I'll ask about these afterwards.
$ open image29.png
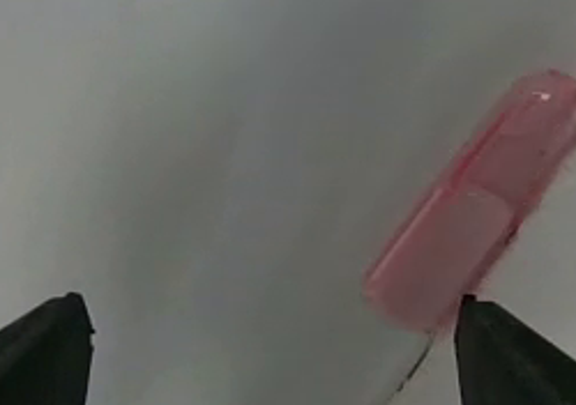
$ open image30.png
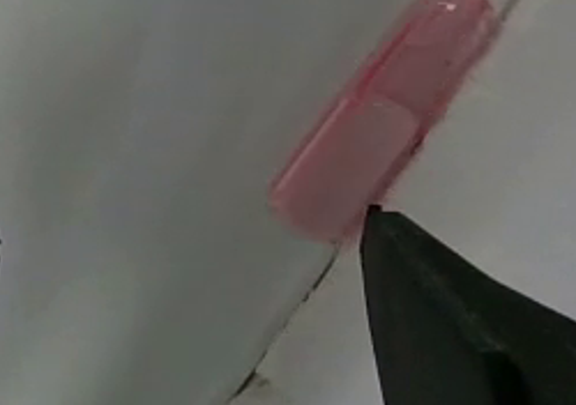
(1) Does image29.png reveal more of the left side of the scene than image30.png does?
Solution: Yes.
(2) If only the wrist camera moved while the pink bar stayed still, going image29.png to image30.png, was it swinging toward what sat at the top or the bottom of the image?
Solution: The bottom.
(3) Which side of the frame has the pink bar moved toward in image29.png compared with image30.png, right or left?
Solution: Right.
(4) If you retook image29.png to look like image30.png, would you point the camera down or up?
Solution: Down.
